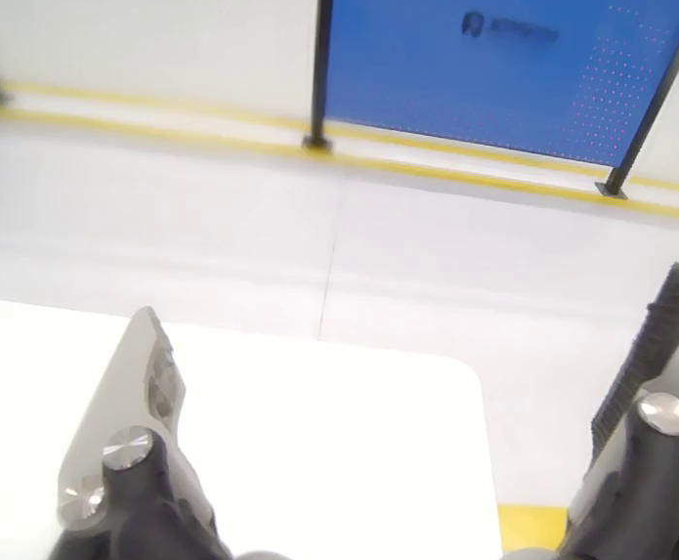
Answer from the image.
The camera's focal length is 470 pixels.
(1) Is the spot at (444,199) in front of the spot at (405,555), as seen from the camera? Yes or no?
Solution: No.
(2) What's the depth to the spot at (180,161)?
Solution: 1.92 metres.
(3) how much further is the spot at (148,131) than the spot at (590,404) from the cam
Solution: 0.86 metres.
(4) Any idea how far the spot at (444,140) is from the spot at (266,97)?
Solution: 0.79 metres.
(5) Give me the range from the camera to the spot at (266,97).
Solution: 2.07 metres.
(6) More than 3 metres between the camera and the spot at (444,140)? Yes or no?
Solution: No.
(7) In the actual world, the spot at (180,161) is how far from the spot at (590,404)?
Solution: 1.69 metres.
